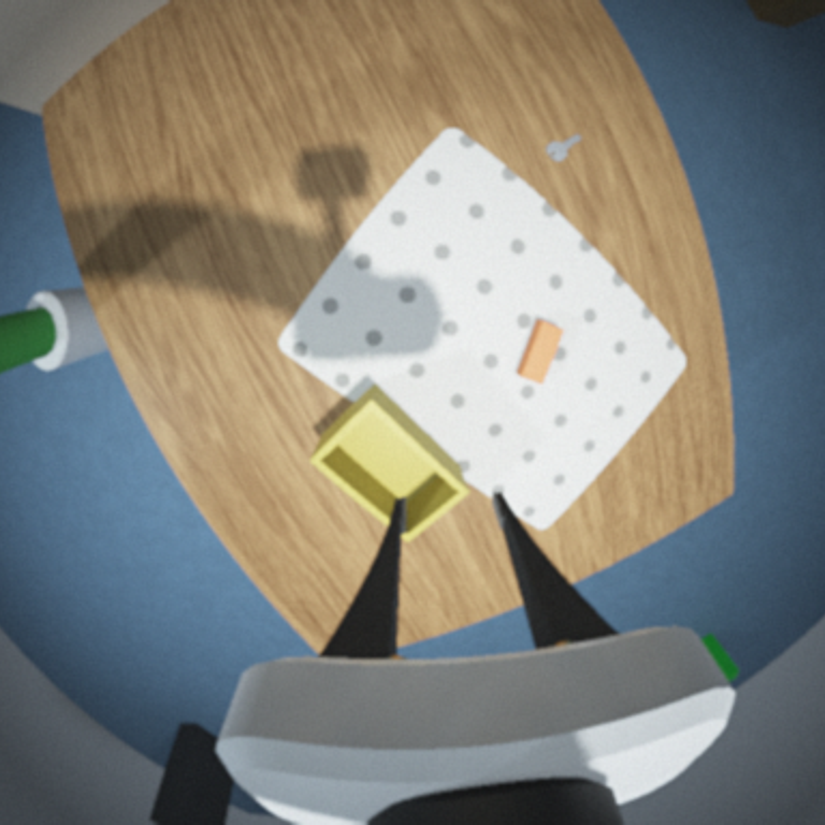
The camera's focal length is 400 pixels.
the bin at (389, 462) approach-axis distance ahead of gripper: 19.8 cm
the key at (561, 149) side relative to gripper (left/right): Right
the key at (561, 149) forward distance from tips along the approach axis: 20.3 cm
